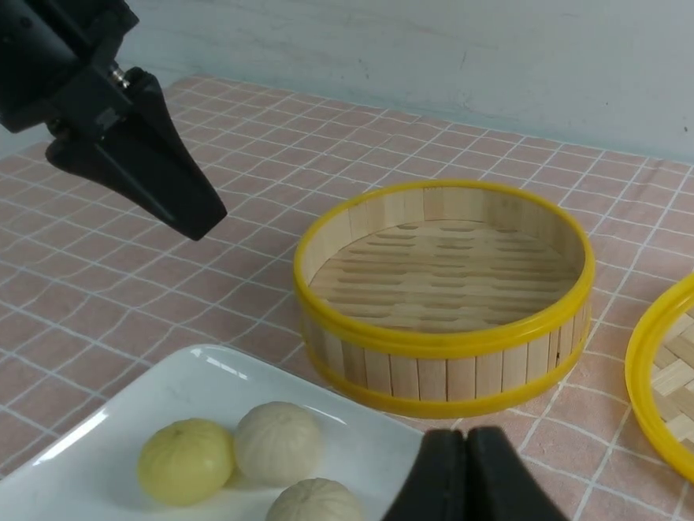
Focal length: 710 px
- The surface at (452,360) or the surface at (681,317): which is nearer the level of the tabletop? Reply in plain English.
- It's the surface at (681,317).
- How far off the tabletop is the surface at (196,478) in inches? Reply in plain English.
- Its height is 1.1 inches.
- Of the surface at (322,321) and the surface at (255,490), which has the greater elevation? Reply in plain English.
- It's the surface at (322,321).
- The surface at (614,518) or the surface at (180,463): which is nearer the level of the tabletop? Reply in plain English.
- The surface at (614,518) is lower.
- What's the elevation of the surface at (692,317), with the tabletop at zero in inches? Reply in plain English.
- It's 0.8 inches up.
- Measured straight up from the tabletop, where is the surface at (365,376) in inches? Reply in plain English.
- It's 1.0 inches up.
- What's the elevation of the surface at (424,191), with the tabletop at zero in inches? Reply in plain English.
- It's 2.4 inches up.
